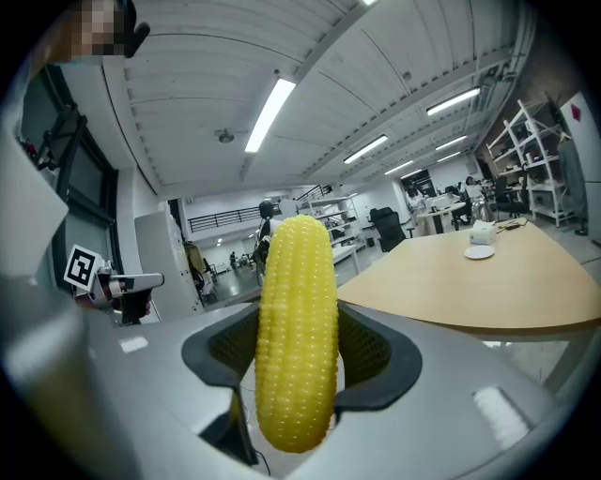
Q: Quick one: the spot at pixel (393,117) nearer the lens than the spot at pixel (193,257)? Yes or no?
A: yes
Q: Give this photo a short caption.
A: Yellow corn cob held in a gripper
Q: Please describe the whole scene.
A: A gripper with dark pads holds a yellow corn cob upright in the foreground. Behind it is a large, open workspace with a light wooden table on the right, office chairs and white shelves. A second hand-held device with a black-and-white square marker is visible on the left.
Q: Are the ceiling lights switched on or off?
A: Switched on
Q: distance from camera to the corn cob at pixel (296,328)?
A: about 7 cm
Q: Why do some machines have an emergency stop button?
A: It lets someone halt the machine quickly if something goes wrong.
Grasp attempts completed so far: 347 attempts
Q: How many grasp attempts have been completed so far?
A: 347 grasp attempts have been completed so far.
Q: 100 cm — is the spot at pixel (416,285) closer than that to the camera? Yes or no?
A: yes
